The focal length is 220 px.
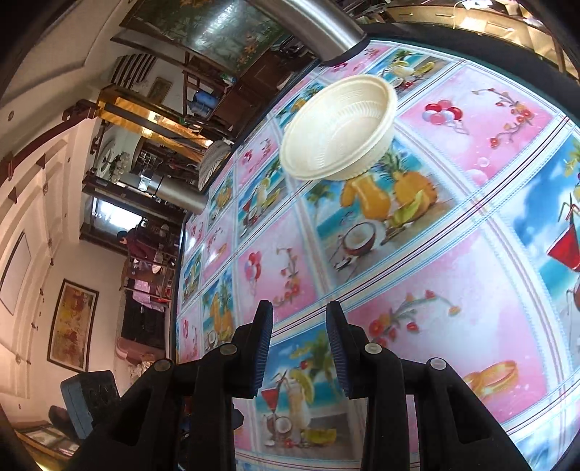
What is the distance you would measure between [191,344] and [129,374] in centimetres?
439.3

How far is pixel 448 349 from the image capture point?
10.6 cm

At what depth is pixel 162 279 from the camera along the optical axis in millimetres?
2282

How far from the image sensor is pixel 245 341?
0.281 feet

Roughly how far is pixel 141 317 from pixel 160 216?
77.84 inches

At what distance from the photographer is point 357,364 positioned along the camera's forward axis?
0.228 feet

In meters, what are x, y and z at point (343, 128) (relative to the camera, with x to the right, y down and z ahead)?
(0.059, -0.150, 0.244)

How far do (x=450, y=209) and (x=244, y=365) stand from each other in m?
0.161

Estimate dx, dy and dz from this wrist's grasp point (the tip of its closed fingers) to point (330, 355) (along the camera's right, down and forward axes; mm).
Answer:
(28, 52, 39)

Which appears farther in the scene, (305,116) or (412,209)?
(305,116)

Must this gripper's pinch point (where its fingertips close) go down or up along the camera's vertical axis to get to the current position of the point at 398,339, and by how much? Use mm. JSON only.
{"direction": "down", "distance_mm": 26}

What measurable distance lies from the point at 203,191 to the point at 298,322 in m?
0.603

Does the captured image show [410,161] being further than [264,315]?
Yes

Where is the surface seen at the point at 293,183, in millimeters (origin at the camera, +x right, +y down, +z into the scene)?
(-4, -87, 288)

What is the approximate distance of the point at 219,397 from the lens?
52 millimetres

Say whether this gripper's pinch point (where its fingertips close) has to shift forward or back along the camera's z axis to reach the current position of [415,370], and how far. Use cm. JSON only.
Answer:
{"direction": "back", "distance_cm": 6.3}

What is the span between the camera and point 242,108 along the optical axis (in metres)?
2.463

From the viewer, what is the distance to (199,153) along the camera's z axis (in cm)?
292.0

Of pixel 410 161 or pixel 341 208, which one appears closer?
pixel 410 161

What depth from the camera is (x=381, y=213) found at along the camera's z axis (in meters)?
0.177

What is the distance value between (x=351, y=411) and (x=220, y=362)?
0.128 metres

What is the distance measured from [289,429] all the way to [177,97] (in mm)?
5822

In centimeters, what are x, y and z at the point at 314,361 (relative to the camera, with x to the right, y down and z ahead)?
(1.7, 9.8, 17.8)

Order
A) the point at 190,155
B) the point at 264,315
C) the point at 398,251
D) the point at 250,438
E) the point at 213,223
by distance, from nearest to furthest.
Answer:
the point at 264,315 < the point at 398,251 < the point at 250,438 < the point at 213,223 < the point at 190,155

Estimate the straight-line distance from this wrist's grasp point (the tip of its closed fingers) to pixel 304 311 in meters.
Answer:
0.080

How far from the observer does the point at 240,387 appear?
0.063 meters

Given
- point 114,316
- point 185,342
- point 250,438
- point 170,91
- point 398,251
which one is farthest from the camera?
point 170,91
